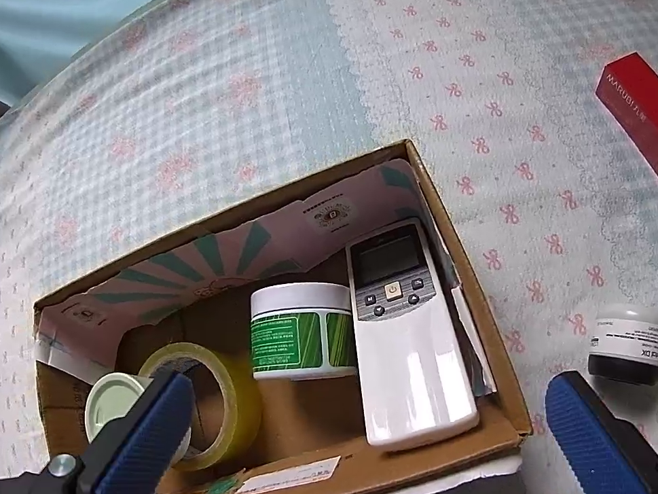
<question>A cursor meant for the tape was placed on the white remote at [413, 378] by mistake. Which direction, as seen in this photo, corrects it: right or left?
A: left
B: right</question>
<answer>A</answer>
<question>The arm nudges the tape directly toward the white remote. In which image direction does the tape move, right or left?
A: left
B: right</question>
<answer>B</answer>
